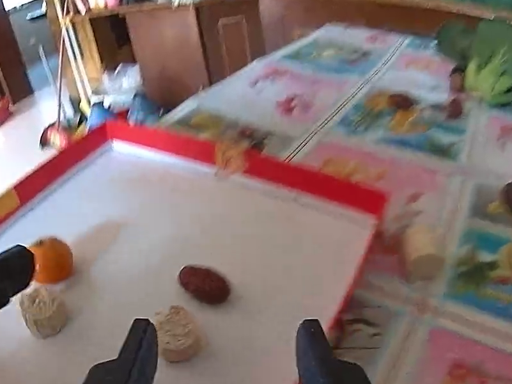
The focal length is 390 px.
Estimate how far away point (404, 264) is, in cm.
21.4
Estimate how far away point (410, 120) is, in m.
0.362
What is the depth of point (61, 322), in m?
0.212
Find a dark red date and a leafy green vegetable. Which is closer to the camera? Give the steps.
Dark red date: pixel (203, 285), depth ≈ 21.3 cm
Leafy green vegetable: pixel (496, 62), depth ≈ 34.2 cm
Depths: 21.3 < 34.2
Closer: dark red date
